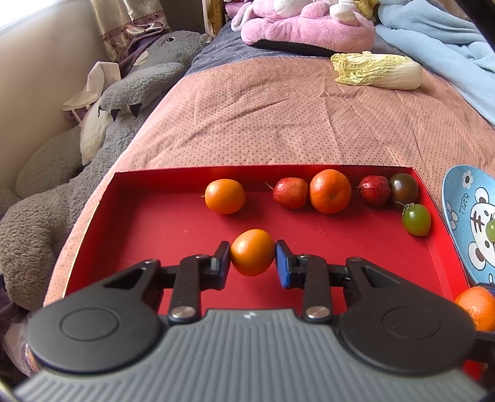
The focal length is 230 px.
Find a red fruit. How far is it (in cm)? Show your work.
Location: (291, 192)
Edges: (272, 193), (307, 193)
Span in pixels = 307 - 272 = 35 px
Real span ≈ 3.2 cm
Depth = focal length × real span / span in pixels = 230 × 3.2 / 35 = 21.0 cm
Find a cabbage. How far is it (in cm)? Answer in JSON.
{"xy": [377, 72], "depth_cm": 36.2}
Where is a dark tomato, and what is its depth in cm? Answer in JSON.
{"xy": [404, 187], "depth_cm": 19.6}
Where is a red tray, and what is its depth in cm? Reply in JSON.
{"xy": [173, 223], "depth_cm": 21.2}
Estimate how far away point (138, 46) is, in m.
0.960
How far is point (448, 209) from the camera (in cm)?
20.3
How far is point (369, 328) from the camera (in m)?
0.049
